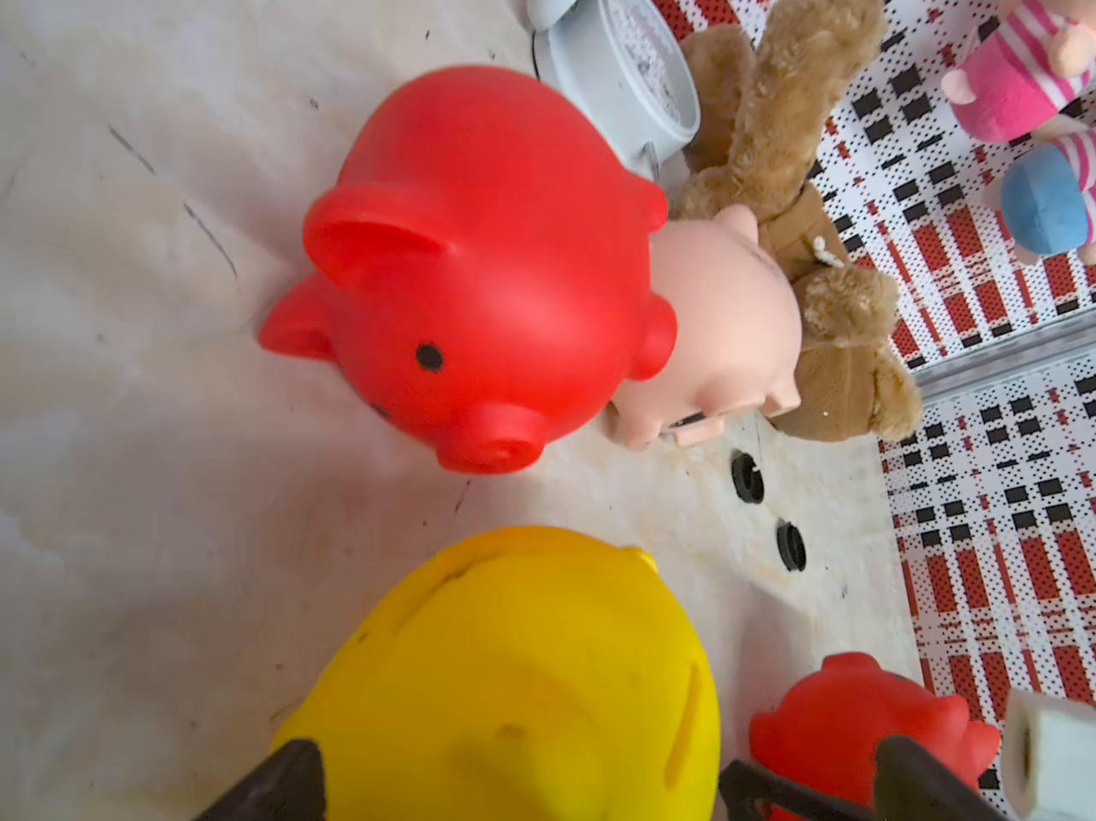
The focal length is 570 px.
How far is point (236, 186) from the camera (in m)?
0.188
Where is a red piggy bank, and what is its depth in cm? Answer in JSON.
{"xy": [481, 310], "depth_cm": 14.7}
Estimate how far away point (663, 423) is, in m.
0.282
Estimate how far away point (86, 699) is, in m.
0.128
